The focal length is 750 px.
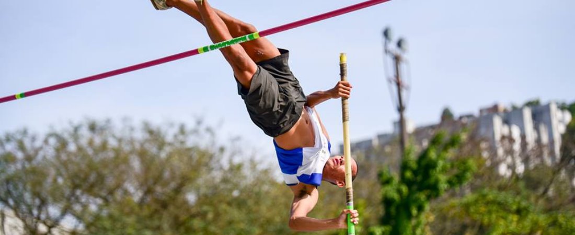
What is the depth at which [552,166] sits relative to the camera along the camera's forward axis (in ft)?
96.6

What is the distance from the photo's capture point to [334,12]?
5055mm

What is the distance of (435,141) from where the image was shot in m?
16.5

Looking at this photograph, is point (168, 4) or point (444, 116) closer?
point (168, 4)

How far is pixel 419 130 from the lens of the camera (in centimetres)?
3962

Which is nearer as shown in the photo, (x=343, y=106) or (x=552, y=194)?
(x=343, y=106)

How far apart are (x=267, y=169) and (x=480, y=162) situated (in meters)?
11.5

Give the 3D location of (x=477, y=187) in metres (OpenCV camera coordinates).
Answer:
(7.17, 2.63, 28.25)

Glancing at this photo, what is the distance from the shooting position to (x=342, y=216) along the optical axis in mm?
5574

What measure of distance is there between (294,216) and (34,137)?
44.4 ft

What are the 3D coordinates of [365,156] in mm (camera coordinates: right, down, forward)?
(3580, 1820, 34531)

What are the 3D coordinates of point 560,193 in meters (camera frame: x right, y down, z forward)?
(9.77, 2.73, 26.83)

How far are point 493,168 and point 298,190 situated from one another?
76.8 ft

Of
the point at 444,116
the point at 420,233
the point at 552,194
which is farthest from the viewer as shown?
the point at 444,116

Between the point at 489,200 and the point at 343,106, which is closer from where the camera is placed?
the point at 343,106

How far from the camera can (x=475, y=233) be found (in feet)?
68.6

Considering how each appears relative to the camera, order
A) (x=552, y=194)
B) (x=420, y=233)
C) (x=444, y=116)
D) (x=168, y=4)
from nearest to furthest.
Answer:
(x=168, y=4) → (x=420, y=233) → (x=552, y=194) → (x=444, y=116)

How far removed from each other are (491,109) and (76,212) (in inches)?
1795

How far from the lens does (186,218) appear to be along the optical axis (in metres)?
18.4

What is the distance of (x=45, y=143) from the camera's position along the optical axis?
18.0 meters

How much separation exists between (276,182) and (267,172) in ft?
1.47

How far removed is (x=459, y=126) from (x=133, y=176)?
18523 mm

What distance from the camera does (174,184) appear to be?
18.6 meters
